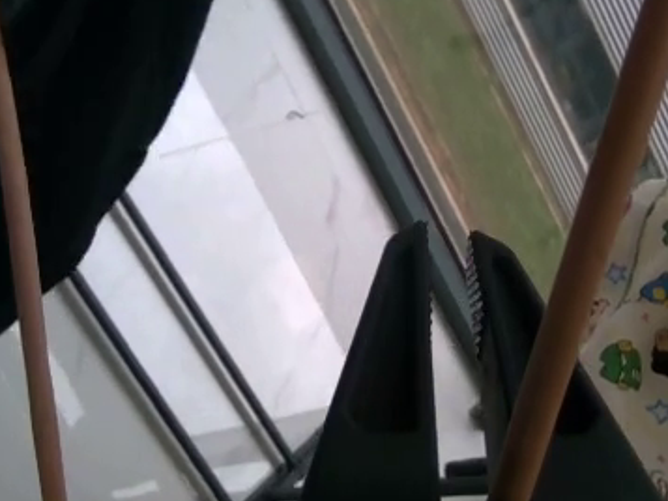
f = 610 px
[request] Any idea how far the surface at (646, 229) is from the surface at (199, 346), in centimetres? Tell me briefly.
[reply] My estimate is 72.3cm.
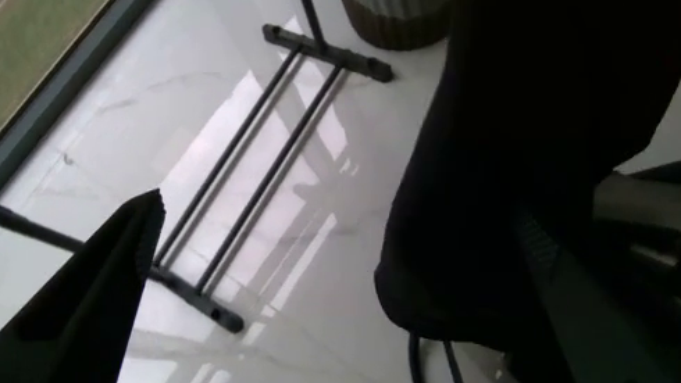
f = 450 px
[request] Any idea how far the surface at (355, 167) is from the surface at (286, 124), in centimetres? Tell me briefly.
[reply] My estimate is 21.3cm.
